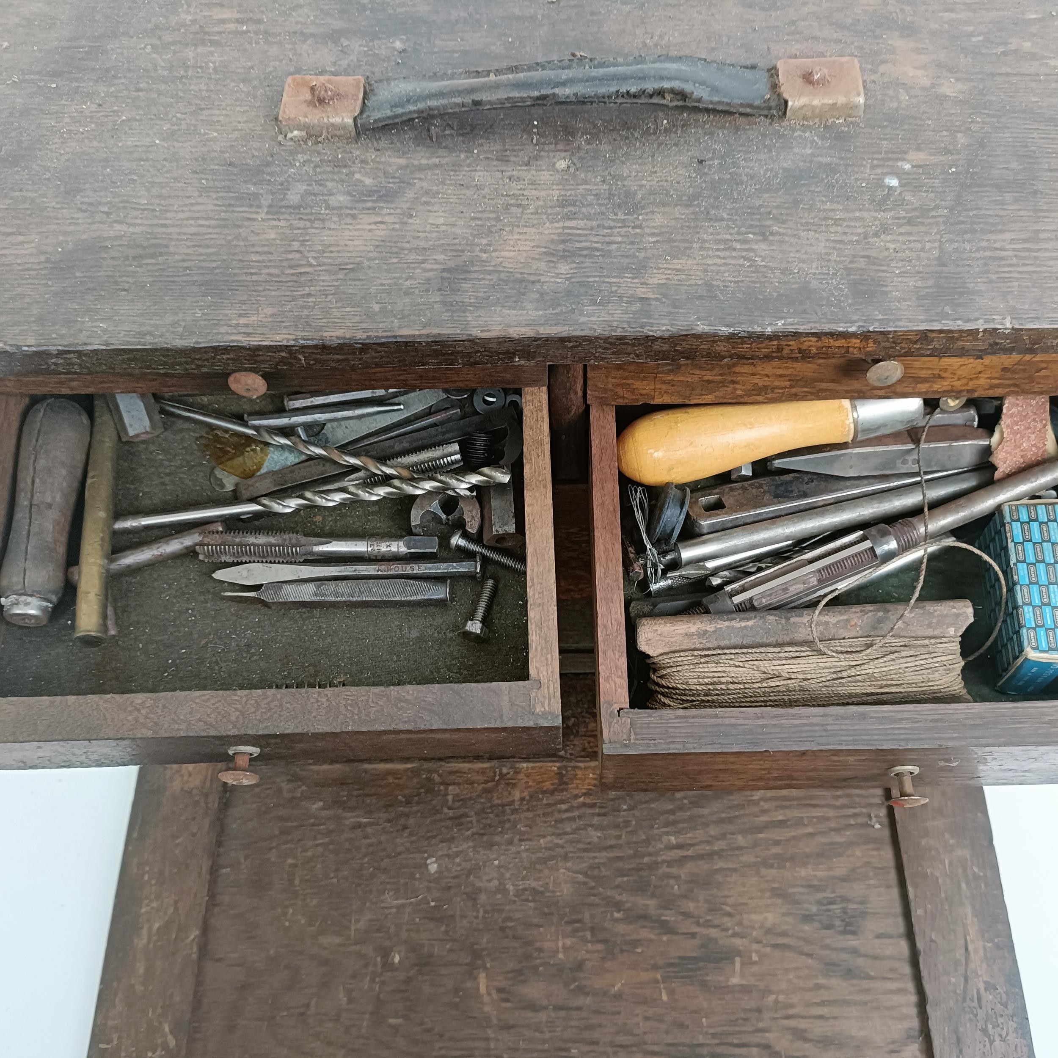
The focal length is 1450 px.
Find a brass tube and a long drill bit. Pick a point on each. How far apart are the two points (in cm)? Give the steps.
Brass tube: at (96, 528), depth ≈ 54.8 cm
Long drill bit: at (320, 498), depth ≈ 56.2 cm
Offset in the image plane ≈ 8.4 cm
Depth offset = 56.2 − 54.8 = 1.4 cm
Total distance = √(offset in the image plane² + depth offset²) = √(8.4² + 1.4²) = 8.5 cm
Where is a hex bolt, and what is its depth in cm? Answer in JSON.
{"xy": [487, 551], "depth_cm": 56.0}
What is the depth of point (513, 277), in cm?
48.9
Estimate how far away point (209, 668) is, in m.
0.551
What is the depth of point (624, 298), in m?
0.486
